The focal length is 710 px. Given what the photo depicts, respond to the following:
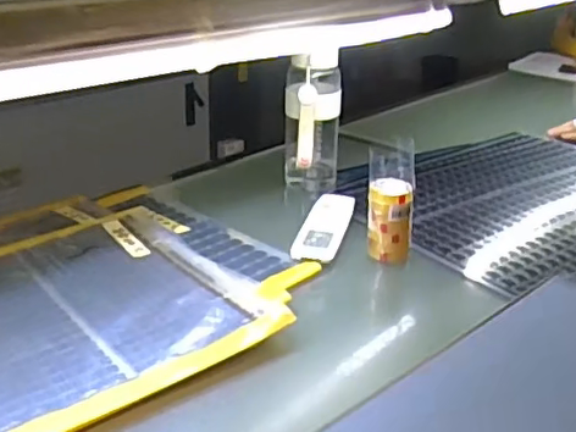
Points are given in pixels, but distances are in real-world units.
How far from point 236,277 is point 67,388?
0.790 ft

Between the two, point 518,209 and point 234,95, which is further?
point 234,95

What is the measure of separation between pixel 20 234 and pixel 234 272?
0.310m

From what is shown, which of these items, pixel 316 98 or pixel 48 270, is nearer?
pixel 48 270

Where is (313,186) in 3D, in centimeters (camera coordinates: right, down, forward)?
(4.0, -4.8, 114.5)

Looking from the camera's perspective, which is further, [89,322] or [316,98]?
[316,98]

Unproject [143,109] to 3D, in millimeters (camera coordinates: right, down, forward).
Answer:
(-517, -382, 2557)

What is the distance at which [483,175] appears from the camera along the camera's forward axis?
1182 millimetres

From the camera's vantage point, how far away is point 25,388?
620 millimetres

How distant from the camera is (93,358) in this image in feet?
2.171

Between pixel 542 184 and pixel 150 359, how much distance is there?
737mm

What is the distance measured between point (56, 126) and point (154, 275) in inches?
69.87

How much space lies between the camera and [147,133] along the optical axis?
2.599m

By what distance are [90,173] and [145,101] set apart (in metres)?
0.322

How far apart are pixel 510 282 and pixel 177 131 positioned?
6.422 ft

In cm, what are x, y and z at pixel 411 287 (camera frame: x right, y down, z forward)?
(15.7, 9.1, 90.0)

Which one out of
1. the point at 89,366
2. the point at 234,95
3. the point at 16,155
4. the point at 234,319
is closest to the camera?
the point at 89,366

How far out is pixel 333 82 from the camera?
3.461ft

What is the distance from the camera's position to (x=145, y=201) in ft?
3.424

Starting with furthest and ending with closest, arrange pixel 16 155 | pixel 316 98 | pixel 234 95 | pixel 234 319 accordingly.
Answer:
pixel 234 95
pixel 16 155
pixel 316 98
pixel 234 319

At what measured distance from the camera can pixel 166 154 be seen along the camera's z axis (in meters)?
2.652

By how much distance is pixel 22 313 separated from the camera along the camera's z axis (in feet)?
2.406

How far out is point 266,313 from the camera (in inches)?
28.58
